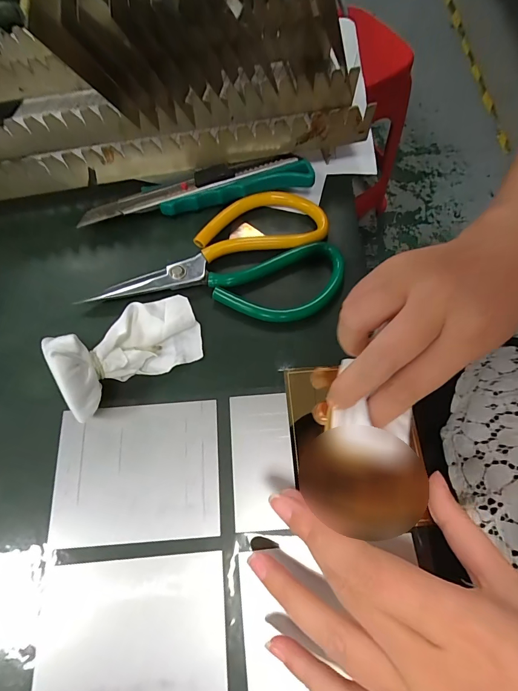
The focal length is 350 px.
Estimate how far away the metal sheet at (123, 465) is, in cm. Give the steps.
Edges: (55, 474), (218, 474)
Real size ~ 10.2 cm
Size in the image = 218 - 55 = 163 px
Distance = focal length * real size / size in the image = 350 * 10.2 / 163 = 21.9 cm
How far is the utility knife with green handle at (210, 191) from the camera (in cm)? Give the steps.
Edges: (80, 218), (314, 170)
Real size ~ 18.8 cm
Size in the image = sqrt((314 - 80)**2 + (218 - 170)**2) = 239 px
Distance = focal length * real size / size in the image = 350 * 18.8 / 239 = 27.5 cm
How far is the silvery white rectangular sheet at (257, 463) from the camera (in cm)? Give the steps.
Edges: (259, 394), (266, 531)
Real size ~ 8.5 cm
Size in the image = sqrt((266 - 259)**2 + (531 - 394)**2) = 137 px
Distance = focal length * real size / size in the image = 350 * 8.5 / 137 = 21.7 cm
